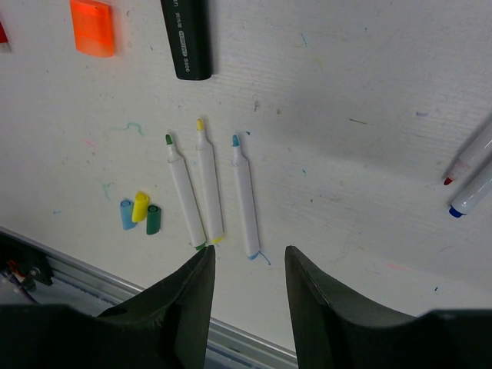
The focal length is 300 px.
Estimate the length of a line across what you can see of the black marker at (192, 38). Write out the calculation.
True size: about 2.4 cm
Edge pixels: (169, 41), (208, 37)
Size in the image = sqrt((208 - 169)^2 + (41 - 37)^2) = 39 px
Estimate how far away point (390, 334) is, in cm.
4.2
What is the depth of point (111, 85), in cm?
22.6
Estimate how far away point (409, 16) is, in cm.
14.1
